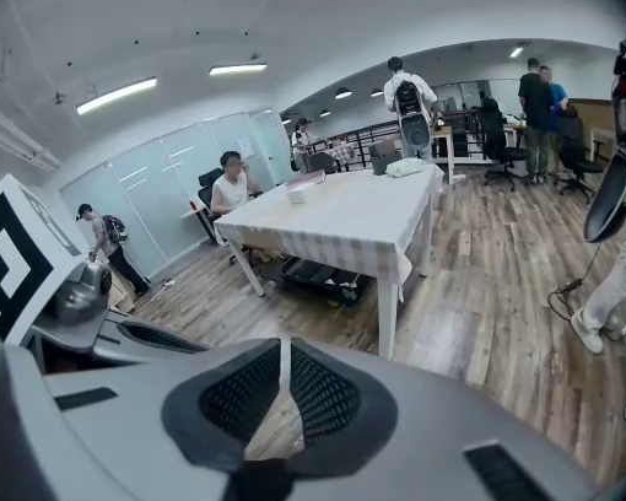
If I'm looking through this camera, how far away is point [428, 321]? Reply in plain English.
0.97 m or so.
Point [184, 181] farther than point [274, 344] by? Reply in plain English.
Close to 3.01 m.
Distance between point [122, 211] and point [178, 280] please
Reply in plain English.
I'd say 1.85 m.
